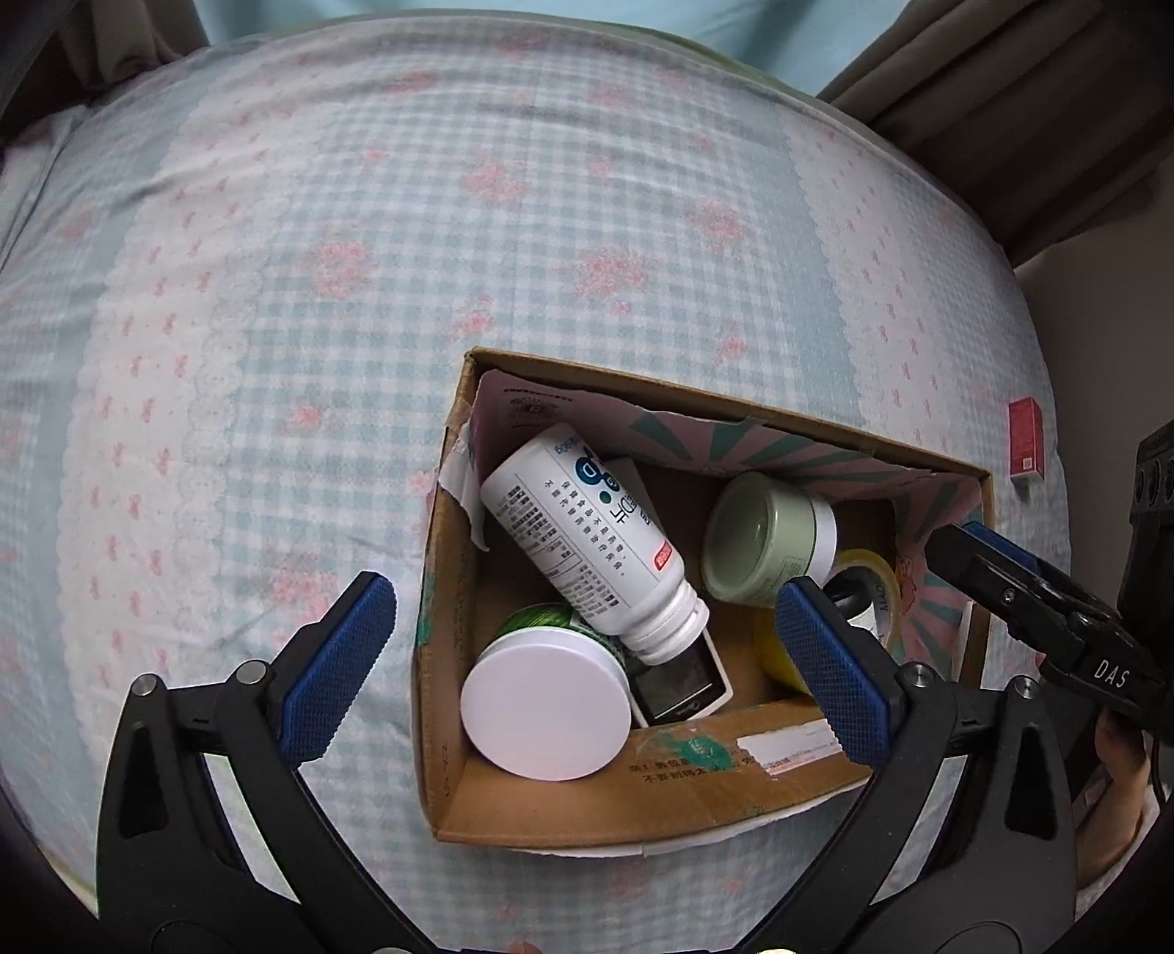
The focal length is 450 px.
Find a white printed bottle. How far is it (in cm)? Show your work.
Location: (585, 531)
Edge pixels: (556, 588), (644, 512)
Size in pixels = √((644 − 556)² + (588 − 512)²) = 116 px
Actual size ≈ 4.7 cm
Depth = focal length × actual size / size in pixels = 450 × 4.7 / 116 = 18.2 cm
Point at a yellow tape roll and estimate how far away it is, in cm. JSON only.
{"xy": [866, 564], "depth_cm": 23.4}
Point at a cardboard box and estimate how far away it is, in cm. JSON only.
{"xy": [682, 783], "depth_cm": 15.6}
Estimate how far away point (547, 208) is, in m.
0.277
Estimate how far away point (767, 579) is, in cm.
19.6
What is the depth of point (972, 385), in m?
0.368
